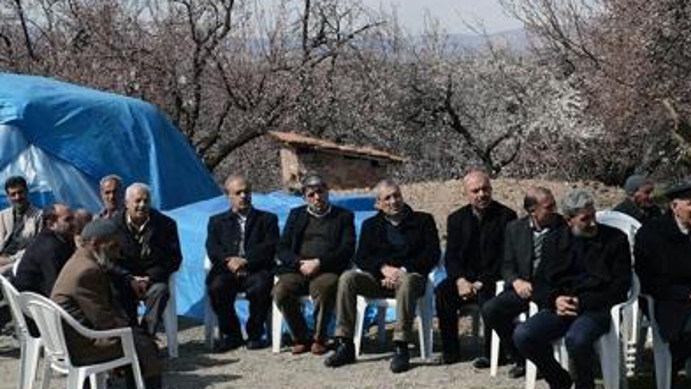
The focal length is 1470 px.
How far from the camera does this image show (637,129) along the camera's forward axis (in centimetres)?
2183

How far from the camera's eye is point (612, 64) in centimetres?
2083

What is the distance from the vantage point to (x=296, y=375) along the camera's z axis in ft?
30.6

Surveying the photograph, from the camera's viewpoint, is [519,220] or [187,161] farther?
[187,161]

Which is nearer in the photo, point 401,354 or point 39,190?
point 401,354

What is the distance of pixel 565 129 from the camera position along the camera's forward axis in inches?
944

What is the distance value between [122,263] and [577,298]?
333 centimetres

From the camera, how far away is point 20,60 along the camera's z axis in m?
22.9

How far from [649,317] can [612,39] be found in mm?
12731

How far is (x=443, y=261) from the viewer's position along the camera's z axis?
31.9 ft

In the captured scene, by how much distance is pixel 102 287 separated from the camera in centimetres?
769

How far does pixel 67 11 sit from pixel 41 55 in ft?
2.67

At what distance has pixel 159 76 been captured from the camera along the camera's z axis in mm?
21645

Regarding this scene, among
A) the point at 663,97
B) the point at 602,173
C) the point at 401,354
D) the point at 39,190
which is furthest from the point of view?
the point at 602,173

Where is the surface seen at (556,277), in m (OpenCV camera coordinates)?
(1.17, 0.46, 8.27)

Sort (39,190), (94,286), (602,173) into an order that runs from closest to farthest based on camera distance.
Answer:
(94,286)
(39,190)
(602,173)

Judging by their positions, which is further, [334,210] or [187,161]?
[187,161]

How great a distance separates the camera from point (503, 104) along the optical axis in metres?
26.3

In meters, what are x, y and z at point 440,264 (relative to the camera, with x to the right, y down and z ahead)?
(0.65, 0.48, 10.20)

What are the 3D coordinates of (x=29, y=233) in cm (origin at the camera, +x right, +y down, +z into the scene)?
(-233, 29, 1075)

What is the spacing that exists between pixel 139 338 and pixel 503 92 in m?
19.2

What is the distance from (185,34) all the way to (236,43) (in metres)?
0.91

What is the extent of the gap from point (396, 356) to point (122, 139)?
5.40 m
